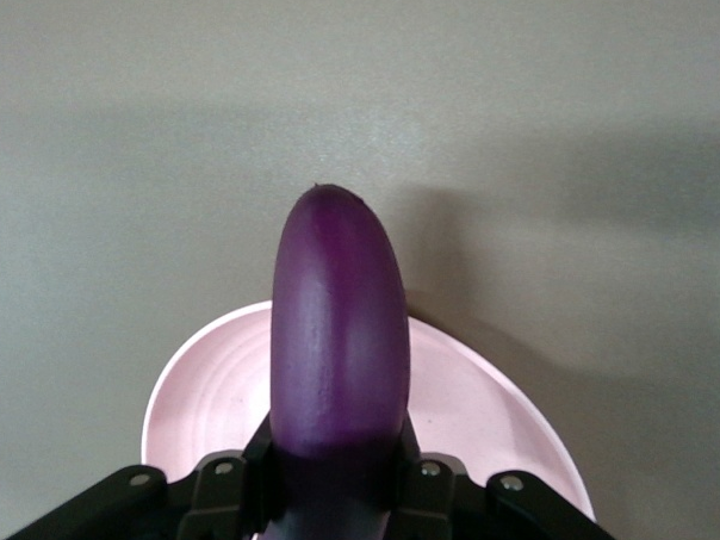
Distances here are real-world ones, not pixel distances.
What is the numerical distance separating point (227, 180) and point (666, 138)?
0.17 meters

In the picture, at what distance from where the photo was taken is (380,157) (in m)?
0.18

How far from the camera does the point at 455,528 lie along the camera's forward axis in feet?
0.34

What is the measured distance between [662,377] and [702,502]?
52 millimetres

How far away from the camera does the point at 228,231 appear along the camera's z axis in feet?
0.69

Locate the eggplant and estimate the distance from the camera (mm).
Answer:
[337, 329], 107 mm

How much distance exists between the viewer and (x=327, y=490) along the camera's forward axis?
4.42 inches

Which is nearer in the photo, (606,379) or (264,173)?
(606,379)

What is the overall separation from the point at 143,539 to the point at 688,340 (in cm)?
17.8

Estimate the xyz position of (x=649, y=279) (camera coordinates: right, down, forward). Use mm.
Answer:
(102, 3, 160)

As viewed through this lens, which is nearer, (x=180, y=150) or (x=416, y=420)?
(x=416, y=420)

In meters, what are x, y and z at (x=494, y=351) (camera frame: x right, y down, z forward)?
(0.053, 0.032, 0.182)

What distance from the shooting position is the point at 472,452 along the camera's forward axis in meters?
0.18

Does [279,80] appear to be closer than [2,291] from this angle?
Yes

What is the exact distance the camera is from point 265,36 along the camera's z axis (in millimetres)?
186

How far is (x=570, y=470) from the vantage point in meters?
0.15

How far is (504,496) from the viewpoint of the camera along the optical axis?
0.10m

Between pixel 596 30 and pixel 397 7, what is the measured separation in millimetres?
68
